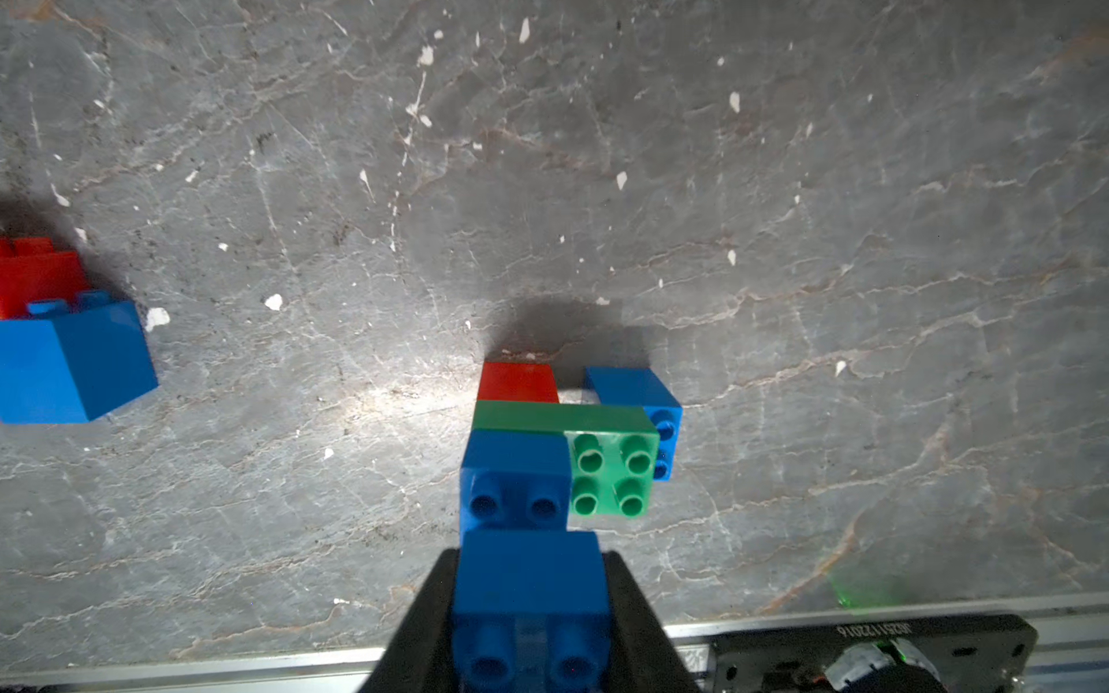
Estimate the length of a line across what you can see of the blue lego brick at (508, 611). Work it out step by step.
Actual size ~ 2.9 cm
Edge pixels: (452, 611), (610, 611)
Size in the image = 610 - 452 = 158 px
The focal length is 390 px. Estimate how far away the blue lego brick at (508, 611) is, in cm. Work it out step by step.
Distance from the camera = focal length * actual size / size in the image = 390 * 2.9 / 158 = 7.2 cm
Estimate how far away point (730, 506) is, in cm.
21.2
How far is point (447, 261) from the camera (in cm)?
16.7
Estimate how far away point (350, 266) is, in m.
0.17
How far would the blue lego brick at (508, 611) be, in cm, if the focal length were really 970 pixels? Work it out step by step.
Distance from the camera = focal length * actual size / size in the image = 970 * 2.9 / 158 = 17.8 cm
